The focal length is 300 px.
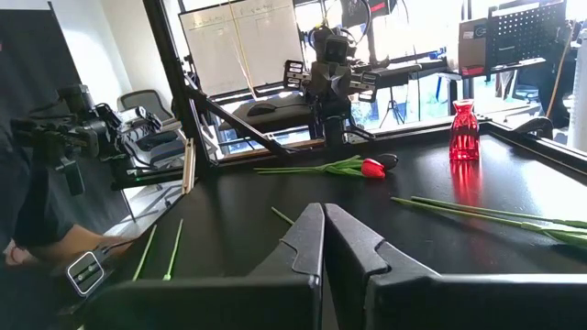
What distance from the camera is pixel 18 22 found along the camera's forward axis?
201.7cm

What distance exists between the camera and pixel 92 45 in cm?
316.4

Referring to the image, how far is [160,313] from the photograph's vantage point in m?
0.036

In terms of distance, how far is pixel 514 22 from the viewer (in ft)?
6.619

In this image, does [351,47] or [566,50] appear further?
[566,50]

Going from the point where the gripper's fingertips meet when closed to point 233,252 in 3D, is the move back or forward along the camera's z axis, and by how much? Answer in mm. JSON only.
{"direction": "forward", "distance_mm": 323}

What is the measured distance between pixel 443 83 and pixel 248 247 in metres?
3.097

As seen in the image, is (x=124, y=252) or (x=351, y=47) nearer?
(x=124, y=252)

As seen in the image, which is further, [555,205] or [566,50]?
[566,50]

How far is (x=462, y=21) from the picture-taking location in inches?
81.95

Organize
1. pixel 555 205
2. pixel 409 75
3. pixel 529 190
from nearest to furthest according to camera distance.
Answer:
pixel 555 205 → pixel 529 190 → pixel 409 75

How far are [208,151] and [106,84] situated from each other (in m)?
3.258

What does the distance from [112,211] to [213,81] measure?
1.643 m

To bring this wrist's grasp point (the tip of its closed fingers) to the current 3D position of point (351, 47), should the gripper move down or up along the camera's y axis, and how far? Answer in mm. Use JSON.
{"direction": "up", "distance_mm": 250}

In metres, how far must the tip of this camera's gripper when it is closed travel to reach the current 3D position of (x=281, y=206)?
0.441

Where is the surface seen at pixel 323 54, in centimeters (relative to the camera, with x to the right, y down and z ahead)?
(4.7, -22.0, 59.1)

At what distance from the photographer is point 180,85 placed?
0.726 metres

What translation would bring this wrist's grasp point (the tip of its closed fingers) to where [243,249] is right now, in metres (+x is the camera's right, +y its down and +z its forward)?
(-0.092, 0.105, 0.325)

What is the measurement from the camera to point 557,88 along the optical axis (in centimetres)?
220.5

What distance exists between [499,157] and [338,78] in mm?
341

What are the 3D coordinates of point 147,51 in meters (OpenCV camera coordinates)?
(-1.813, -1.354, 3.526)

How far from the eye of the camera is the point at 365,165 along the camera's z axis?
57.3 cm

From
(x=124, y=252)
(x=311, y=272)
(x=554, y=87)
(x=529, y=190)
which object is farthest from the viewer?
(x=554, y=87)

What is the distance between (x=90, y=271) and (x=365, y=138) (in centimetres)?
62.2

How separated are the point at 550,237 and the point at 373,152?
0.424 meters

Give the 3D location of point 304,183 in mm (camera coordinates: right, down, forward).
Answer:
(10, 38, 624)

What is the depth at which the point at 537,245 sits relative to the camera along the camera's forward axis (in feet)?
1.083
